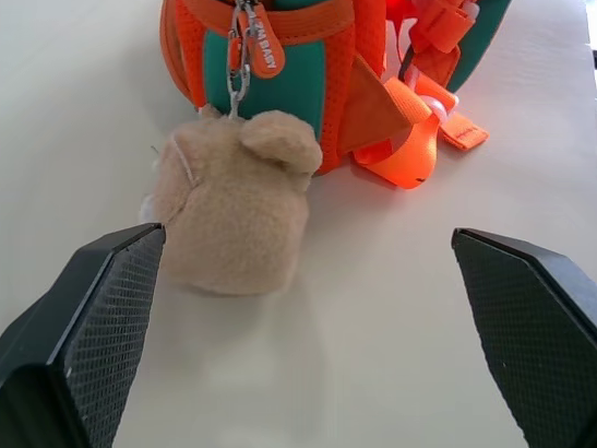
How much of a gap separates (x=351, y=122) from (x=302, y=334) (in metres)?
0.095

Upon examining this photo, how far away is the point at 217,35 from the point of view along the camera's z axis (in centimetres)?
16.3

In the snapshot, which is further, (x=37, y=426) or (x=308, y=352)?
(x=308, y=352)

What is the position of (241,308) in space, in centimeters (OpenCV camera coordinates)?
(-2.5, 3.7, 18.7)

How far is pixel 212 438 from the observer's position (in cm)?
15.9

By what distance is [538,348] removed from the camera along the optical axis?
0.241ft

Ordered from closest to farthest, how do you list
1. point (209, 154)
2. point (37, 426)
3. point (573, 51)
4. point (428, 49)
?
point (37, 426) → point (209, 154) → point (428, 49) → point (573, 51)

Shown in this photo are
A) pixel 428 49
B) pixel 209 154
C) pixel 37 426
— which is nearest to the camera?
pixel 37 426

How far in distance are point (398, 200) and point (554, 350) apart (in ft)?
0.533

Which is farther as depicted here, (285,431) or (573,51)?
(573,51)

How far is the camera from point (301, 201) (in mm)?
173

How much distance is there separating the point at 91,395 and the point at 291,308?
0.127 meters

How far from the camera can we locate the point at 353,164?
0.241 m

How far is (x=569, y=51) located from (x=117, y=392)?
367mm

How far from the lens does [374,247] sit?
209mm

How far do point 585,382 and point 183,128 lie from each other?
0.475ft

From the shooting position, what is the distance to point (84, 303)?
0.210ft

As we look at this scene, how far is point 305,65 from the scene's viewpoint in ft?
0.536

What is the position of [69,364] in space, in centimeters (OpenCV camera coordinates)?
(-3.2, 1.9, 5.8)

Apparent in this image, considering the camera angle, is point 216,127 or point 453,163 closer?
point 216,127

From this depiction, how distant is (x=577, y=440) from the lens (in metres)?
0.065

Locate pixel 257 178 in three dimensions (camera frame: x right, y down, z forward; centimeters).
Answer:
(-1.6, -1.7, 16.1)
